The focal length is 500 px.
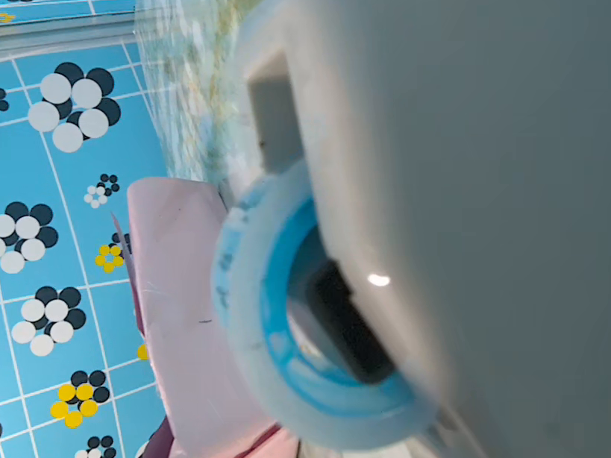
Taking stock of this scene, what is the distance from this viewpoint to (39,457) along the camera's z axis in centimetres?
88.4

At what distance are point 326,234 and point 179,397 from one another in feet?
0.838

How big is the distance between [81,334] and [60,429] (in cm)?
15.8

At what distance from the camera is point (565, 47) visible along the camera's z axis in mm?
60

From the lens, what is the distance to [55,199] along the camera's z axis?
86.3cm

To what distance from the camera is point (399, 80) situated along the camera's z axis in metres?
0.056

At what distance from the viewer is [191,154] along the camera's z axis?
51.4 cm

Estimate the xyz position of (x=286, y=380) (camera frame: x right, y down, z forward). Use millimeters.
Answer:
(-2, 20, 71)

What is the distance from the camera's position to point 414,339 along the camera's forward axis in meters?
0.063

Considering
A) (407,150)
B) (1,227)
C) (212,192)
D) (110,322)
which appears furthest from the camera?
(110,322)

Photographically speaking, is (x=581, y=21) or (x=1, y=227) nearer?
(x=581, y=21)

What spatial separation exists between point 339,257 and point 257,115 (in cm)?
3.3

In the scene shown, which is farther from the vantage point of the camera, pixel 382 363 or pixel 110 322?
pixel 110 322

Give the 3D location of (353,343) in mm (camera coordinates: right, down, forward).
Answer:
(7, 15, 72)

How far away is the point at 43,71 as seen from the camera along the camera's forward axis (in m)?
0.842

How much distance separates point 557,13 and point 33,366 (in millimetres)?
980

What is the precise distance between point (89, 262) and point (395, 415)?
0.901 meters

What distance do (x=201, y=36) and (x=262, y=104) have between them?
27.9 centimetres

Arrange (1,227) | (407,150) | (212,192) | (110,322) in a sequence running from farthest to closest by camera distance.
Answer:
(110,322) → (1,227) → (212,192) → (407,150)

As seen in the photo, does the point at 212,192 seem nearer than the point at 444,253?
No

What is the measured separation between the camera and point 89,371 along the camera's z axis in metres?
0.901

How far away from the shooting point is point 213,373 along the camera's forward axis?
30.4 cm

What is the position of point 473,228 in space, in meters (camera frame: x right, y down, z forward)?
(0.020, 0.000, 0.059)
